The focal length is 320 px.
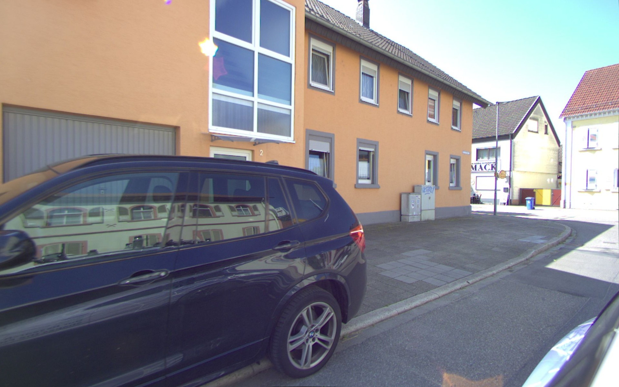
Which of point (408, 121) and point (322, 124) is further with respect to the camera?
point (408, 121)

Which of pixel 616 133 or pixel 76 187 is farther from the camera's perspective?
pixel 616 133

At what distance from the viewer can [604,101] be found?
24.4 meters

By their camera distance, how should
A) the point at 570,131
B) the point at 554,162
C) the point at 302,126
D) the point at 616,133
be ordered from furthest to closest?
the point at 554,162 > the point at 570,131 > the point at 616,133 > the point at 302,126

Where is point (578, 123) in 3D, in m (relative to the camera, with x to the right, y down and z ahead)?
(21.73, -5.05, 25.44)

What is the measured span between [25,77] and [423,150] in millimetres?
12956

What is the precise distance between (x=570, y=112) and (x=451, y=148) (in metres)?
18.0

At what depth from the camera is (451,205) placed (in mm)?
15483

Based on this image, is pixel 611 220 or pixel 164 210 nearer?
pixel 164 210

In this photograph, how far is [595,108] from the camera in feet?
79.8

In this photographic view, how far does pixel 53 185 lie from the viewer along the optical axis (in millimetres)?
1630

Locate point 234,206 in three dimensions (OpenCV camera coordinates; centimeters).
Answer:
(-49, 11, 223)

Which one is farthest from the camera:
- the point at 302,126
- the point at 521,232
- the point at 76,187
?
the point at 521,232

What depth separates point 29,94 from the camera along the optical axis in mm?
4427

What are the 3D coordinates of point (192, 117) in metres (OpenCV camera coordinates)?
(-2.10, -1.29, 5.96)

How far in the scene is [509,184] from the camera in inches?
1175

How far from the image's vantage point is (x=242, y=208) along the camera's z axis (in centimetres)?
225

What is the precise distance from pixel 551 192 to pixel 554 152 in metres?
7.78

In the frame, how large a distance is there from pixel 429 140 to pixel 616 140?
19795 mm

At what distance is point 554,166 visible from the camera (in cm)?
3339

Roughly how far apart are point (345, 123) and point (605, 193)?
25.3 meters

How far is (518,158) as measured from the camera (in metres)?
29.6

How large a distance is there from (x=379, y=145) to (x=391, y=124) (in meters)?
1.03
